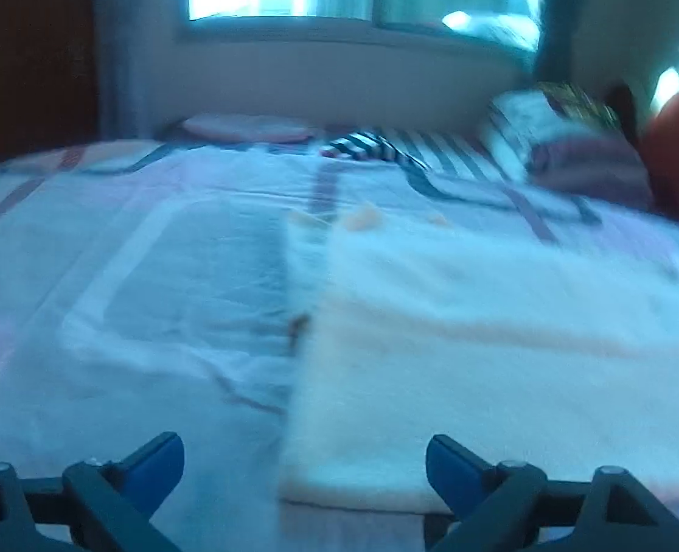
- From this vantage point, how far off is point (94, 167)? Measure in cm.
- 50.1cm.
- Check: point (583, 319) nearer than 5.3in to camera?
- Nope.
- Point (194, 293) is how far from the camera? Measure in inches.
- 11.6in.
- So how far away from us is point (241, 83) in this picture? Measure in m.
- 1.926m.
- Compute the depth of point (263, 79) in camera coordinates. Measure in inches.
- 75.8in.
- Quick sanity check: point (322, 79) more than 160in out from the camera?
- Nope.
